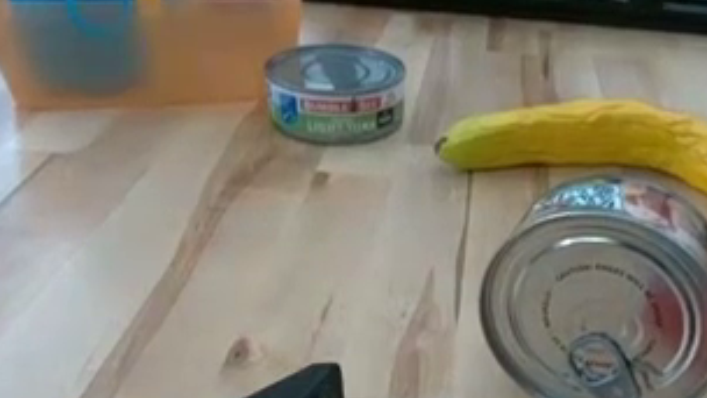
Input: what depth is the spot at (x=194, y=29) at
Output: 49.7 cm.
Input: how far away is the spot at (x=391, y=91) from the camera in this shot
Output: 47.4 cm.
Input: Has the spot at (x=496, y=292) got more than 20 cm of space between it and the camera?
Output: Yes.
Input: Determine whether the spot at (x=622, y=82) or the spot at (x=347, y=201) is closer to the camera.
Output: The spot at (x=347, y=201).
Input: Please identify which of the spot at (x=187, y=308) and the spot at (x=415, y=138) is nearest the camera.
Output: The spot at (x=187, y=308).
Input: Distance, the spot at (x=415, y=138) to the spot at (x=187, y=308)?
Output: 19.4 cm.
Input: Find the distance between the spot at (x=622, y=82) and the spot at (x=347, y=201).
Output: 27.2 cm.
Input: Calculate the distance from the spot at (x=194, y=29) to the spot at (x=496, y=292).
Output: 31.4 cm.
